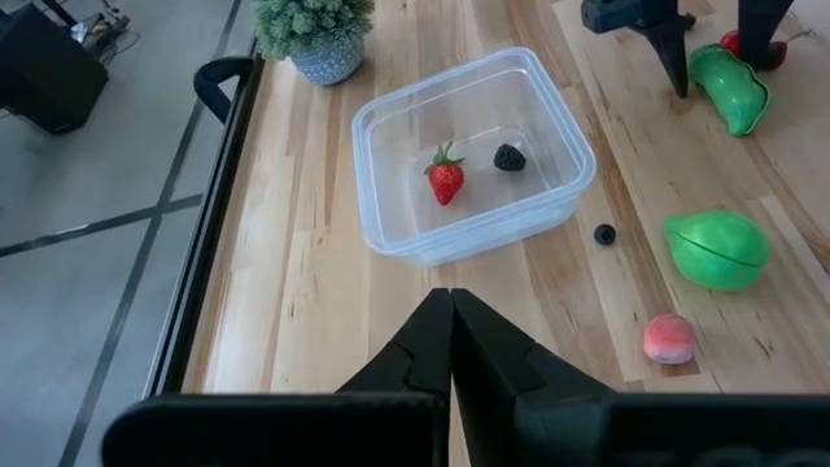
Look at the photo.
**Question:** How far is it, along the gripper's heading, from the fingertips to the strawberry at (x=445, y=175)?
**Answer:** Around 25.7 cm forward.

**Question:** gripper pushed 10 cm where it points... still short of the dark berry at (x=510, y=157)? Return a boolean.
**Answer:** true

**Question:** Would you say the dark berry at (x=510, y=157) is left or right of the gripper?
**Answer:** For the dark berry at (x=510, y=157), it's right.

